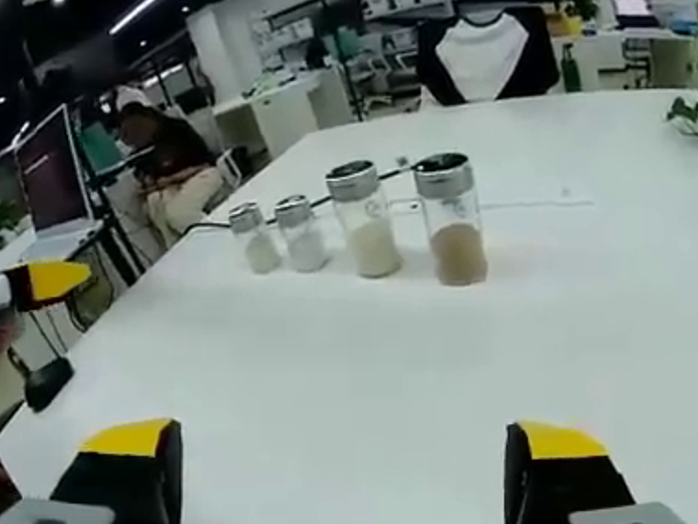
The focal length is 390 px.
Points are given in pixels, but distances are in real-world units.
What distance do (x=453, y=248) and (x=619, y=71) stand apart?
399.7cm

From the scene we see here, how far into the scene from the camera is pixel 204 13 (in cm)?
463.2

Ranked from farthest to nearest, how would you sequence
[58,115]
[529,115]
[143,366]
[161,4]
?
[161,4] → [529,115] → [58,115] → [143,366]

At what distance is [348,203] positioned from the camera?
0.40 meters

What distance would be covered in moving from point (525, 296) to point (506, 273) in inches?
1.61

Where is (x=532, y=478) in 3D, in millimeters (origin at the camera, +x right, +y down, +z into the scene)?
(38, 45, 64)

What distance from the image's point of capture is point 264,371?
14.30 inches

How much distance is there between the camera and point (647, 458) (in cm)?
17.1

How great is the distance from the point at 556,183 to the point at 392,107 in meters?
4.23

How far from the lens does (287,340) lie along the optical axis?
0.39m

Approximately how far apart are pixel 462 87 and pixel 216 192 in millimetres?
1584

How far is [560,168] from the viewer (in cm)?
52.5

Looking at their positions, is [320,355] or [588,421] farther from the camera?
[320,355]

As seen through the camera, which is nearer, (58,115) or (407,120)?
(58,115)

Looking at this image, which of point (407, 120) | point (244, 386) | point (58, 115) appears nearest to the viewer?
point (244, 386)

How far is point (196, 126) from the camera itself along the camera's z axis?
221.8cm

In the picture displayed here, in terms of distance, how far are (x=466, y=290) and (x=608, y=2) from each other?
192.91 inches

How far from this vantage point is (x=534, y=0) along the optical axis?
3398 mm

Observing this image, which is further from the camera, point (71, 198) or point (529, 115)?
point (529, 115)

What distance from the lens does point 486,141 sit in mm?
706

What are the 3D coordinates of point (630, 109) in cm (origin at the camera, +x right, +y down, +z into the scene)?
(63.2, -33.5, 65.2)

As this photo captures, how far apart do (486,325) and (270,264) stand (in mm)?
308

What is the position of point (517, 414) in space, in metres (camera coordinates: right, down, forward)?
(0.121, 0.109, 0.244)
